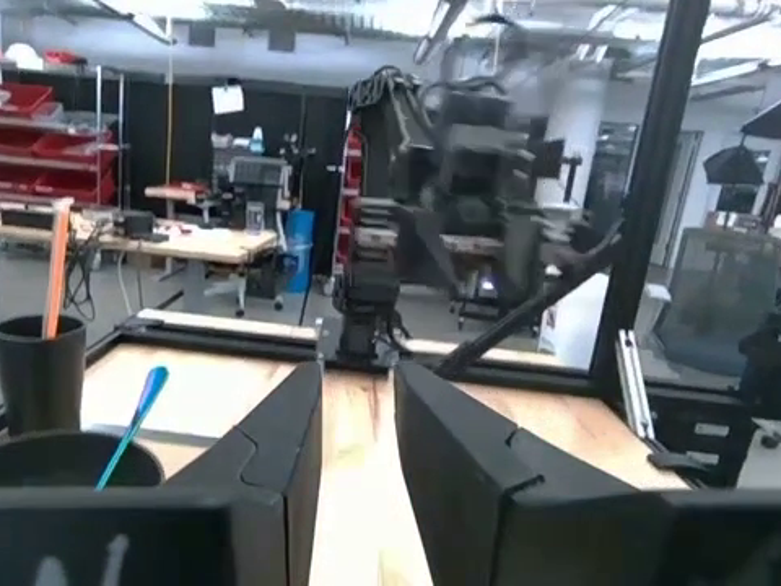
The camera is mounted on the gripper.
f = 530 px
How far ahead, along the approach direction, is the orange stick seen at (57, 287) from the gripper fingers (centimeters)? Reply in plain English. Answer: Counting only the direction the gripper points, the orange stick seen at (57, 287) is ahead of the jaw tips by 30.3 centimeters.
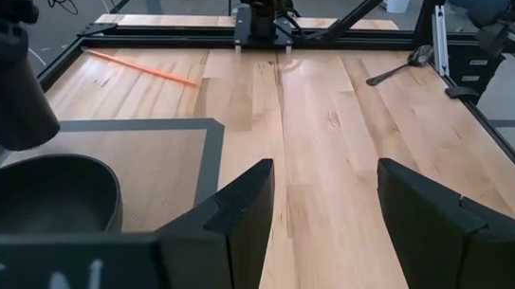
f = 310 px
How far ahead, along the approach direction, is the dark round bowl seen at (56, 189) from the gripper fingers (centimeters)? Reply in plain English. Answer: Counting only the direction the gripper points, the dark round bowl seen at (56, 189) is ahead of the jaw tips by 17.2 centimeters.
